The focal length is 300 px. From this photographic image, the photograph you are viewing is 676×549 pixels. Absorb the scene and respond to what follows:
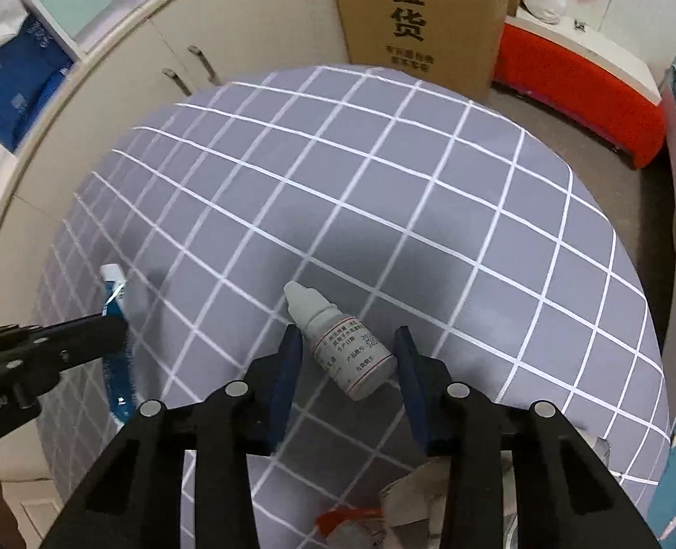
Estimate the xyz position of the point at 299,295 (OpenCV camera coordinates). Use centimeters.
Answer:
(-1.7, 0.9, 13.2)

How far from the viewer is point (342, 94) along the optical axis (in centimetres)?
17.6

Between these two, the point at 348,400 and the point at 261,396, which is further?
the point at 348,400

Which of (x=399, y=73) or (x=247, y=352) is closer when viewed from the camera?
(x=247, y=352)

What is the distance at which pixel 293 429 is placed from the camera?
0.423 ft

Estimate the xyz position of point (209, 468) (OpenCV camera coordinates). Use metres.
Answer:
(-0.028, 0.043, 0.050)

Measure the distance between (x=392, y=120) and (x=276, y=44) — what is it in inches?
26.08

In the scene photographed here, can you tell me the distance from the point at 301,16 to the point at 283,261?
2.610ft

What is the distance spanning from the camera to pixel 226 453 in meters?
0.055

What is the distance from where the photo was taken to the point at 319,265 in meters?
0.147

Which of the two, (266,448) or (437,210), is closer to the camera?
(266,448)

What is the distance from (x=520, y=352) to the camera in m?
0.116

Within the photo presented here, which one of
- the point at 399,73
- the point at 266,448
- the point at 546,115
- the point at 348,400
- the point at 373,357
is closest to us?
the point at 266,448

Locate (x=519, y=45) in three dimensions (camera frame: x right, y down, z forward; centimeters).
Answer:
(63.0, -79.4, 65.5)

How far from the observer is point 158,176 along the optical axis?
0.194 metres

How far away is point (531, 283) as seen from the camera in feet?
0.402

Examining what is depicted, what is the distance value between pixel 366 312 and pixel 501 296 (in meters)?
0.065

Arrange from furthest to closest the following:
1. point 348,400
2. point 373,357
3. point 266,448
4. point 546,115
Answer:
point 546,115, point 348,400, point 373,357, point 266,448

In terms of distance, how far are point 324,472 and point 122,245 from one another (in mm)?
207

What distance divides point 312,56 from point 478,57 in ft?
1.568

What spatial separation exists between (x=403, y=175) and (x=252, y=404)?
131mm

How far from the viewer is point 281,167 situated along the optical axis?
6.64 inches

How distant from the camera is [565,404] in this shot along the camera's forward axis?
0.103m
